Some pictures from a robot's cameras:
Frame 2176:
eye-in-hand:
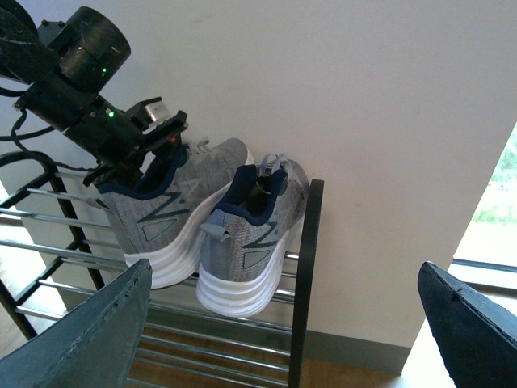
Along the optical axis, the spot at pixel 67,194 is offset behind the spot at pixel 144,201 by 31 centimeters.
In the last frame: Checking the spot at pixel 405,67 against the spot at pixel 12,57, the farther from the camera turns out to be the spot at pixel 405,67.
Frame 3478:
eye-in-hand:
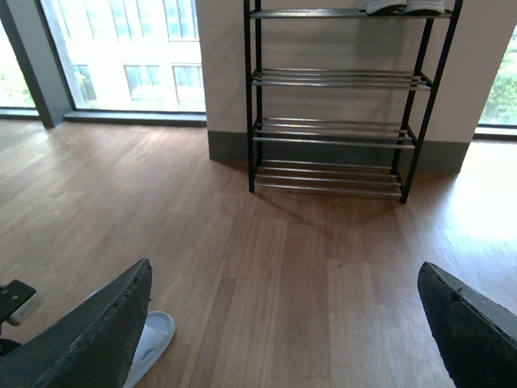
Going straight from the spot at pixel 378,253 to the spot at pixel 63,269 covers 80 centimeters.
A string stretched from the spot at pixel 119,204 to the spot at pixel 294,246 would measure 58 centimeters.
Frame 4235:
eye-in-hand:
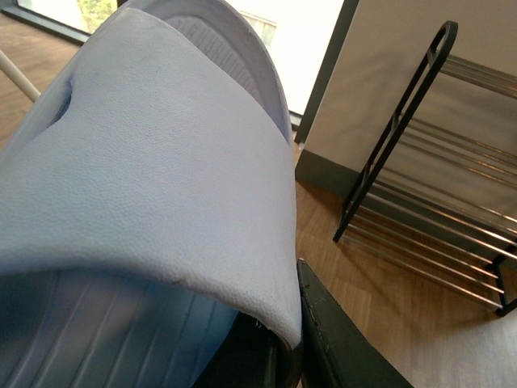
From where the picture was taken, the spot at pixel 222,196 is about 7 centimeters away.
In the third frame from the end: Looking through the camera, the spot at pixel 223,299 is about 32 centimeters away.
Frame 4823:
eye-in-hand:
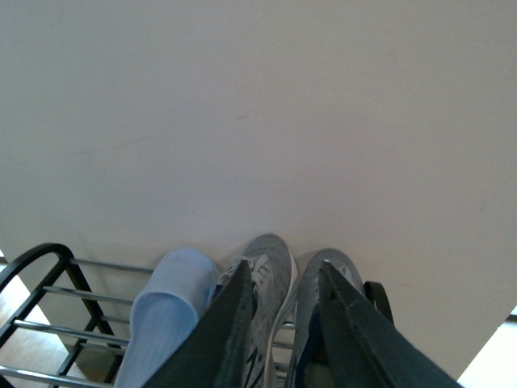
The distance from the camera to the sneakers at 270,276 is 38 centimeters.
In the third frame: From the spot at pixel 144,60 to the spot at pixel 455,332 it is 90 centimeters.
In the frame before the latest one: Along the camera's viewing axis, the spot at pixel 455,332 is 75 centimeters out.
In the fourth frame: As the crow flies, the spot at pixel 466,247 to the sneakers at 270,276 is 28 centimeters.
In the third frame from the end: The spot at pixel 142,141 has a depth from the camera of 145 centimeters.
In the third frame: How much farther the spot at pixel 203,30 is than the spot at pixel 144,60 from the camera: 5 centimeters.
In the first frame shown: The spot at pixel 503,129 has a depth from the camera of 45 centimeters.
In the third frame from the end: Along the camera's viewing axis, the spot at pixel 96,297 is 8 centimeters out.
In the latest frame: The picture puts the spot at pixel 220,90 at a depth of 36 centimeters.
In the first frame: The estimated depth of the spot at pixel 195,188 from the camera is 33 centimeters.
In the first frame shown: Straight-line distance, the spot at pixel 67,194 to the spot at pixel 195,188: 41 centimeters.
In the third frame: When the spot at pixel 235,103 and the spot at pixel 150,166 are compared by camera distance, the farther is the spot at pixel 235,103.
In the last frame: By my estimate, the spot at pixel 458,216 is 42 centimeters from the camera.
